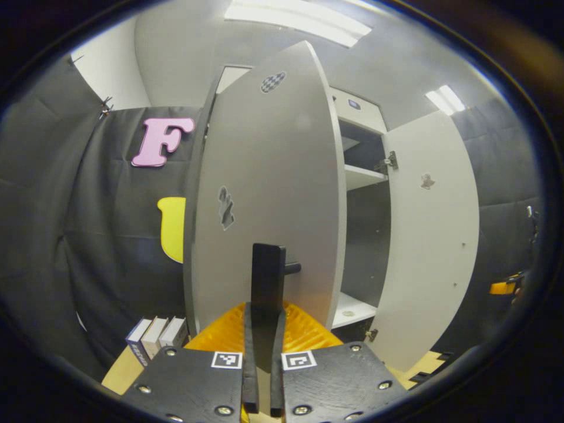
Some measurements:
Quick one: how much further out is the point at (259, 234) than the point at (336, 342) (centimetres)? Number only.

5.9

Need the closer of the point at (405, 129) and the point at (259, 267) to the camera.

point at (259, 267)

The point at (263, 288) is how far from the camera (centimetres)? Number only.

9.9

Looking at this photo, what's the depth of the point at (258, 342) (centimetres)? Number only.

9.2

Distance, the point at (316, 336) to the point at (259, 234) (centimetres)? Number only.

8.1

depth of the point at (316, 336)
Give it in centimetres. Number only.

7.2

